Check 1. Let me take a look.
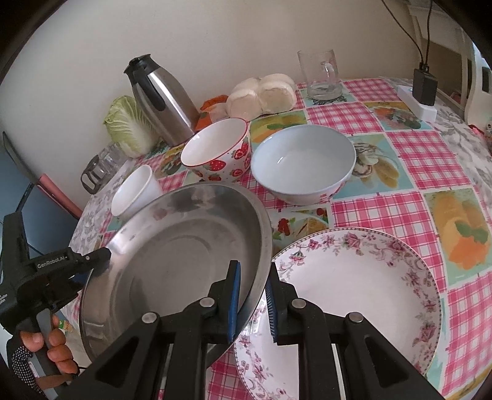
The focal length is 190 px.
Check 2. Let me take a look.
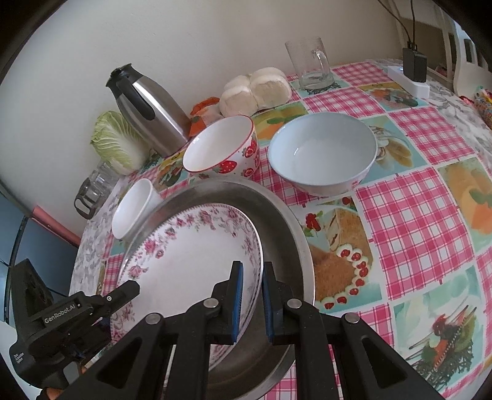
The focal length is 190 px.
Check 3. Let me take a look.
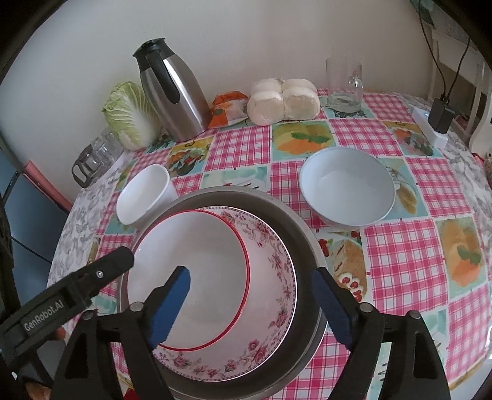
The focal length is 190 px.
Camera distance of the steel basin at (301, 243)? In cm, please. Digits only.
16.0
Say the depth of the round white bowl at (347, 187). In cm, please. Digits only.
21.1
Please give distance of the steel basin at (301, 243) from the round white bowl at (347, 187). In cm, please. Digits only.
11.0
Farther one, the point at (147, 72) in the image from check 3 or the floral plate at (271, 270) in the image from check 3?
point at (147, 72) in the image from check 3
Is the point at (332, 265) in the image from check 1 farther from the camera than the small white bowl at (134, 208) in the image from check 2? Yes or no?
no
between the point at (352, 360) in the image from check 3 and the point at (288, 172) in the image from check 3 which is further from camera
point at (288, 172) in the image from check 3
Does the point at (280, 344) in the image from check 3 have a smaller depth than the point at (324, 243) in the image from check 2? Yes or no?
yes
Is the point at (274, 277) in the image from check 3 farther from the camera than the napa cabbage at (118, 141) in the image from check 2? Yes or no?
no
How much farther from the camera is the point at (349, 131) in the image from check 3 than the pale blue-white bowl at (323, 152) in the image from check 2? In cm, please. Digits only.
10.0
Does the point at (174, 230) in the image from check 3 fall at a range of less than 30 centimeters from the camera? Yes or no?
yes
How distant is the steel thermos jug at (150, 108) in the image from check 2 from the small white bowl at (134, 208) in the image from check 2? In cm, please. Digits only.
20.7
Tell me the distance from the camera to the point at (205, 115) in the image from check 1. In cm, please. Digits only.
39.9
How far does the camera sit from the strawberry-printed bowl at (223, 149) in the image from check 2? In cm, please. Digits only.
26.9
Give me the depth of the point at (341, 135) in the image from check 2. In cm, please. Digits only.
18.4
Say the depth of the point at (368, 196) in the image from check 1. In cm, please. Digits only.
18.9
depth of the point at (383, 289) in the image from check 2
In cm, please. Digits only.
12.7
